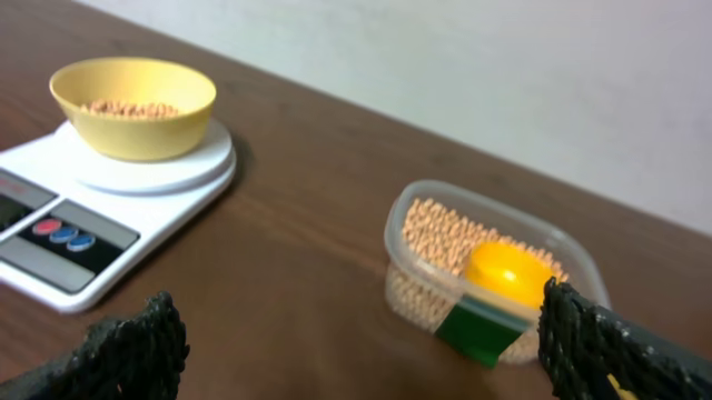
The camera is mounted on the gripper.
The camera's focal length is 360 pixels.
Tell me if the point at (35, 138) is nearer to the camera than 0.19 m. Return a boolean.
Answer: False
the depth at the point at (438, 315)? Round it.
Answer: 26 cm
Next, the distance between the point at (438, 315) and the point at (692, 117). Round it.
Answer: 49 cm
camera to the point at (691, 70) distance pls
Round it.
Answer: 45 cm
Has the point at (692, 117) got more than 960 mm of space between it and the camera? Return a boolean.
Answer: False
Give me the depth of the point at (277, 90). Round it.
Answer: 58 cm
